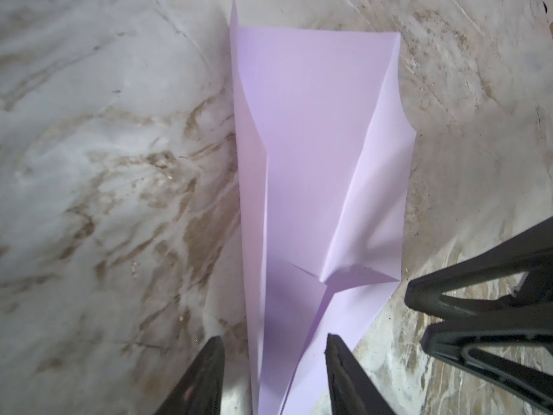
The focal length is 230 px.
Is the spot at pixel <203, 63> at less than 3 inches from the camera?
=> no
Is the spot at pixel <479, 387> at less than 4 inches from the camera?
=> no
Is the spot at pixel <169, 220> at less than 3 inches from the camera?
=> no
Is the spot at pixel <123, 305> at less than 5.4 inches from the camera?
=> yes
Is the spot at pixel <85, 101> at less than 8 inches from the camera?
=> yes
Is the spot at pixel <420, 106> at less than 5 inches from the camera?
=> no
